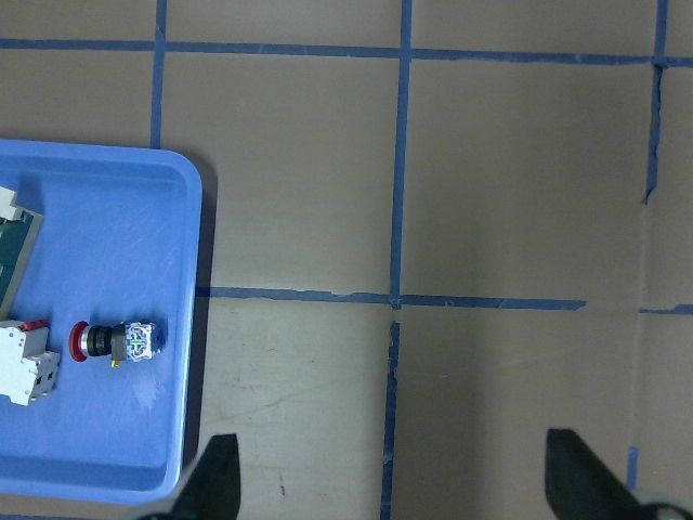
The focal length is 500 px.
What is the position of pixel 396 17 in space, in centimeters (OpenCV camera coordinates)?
(4.5, -23.4, 48.2)

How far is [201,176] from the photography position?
487mm

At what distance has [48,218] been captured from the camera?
48.8cm

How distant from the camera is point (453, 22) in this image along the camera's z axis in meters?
0.482

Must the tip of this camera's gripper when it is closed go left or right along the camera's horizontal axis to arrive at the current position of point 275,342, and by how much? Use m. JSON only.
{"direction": "left", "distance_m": 0.085}

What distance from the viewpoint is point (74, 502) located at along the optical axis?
49.7cm

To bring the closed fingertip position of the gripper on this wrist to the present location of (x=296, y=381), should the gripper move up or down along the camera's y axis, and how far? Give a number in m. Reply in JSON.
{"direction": "down", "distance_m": 0.060}

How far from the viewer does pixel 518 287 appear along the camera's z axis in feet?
1.608

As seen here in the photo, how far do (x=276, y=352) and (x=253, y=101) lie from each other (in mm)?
245

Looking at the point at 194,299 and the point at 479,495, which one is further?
the point at 479,495

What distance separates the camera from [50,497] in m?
0.497

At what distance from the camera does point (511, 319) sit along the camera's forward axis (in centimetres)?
49.1

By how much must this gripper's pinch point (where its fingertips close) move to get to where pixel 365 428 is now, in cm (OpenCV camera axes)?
(0.3, 10.6, 33.4)

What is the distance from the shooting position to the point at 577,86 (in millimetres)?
484

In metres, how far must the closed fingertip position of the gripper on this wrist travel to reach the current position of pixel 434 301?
0.339

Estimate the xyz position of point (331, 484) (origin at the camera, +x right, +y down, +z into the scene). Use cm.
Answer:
(-1.7, 22.0, 49.6)

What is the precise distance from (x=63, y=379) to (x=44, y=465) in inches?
3.35

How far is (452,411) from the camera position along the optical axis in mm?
494

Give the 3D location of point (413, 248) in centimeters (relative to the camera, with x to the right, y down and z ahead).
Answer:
(6.2, -1.3, 48.9)

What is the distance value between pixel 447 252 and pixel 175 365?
27.8cm

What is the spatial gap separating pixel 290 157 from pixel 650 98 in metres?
0.353

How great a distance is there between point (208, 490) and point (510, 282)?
420 mm

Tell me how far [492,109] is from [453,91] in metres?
0.042

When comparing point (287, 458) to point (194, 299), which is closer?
point (194, 299)
